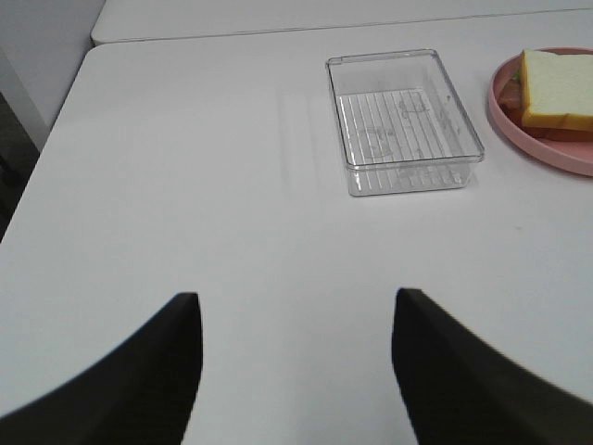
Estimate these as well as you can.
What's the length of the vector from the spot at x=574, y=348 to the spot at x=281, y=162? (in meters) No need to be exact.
0.32 meters

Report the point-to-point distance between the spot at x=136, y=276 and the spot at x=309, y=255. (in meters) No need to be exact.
0.16 meters

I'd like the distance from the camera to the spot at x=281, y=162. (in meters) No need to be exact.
0.51 meters

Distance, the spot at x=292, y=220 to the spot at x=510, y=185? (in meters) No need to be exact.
0.23 meters

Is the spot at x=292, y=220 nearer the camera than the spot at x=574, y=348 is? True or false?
false

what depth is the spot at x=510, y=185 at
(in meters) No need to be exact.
0.47 meters

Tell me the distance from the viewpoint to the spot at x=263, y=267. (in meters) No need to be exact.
0.42 meters

